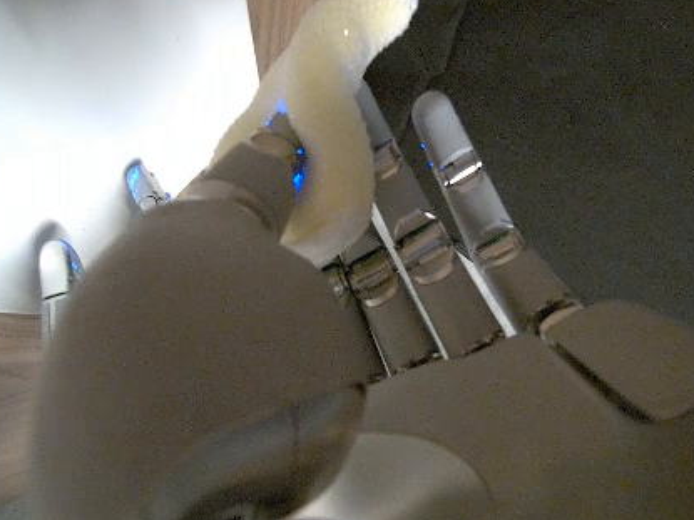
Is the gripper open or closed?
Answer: Partly closed, around an object
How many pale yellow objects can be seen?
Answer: There is one pale yellow object.
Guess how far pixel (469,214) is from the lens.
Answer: Estimated at 4.7 inches.
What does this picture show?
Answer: A grey robotic hand with jointed fingers and small blue lights is holding a soft-looking, pale yellow object, with a bright white surface and a dark area behind it.
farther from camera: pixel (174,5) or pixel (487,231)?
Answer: The farther one is pixel (174,5).
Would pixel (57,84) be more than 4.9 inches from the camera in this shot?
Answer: yes
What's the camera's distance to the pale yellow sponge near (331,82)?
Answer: 4.2 inches or so.
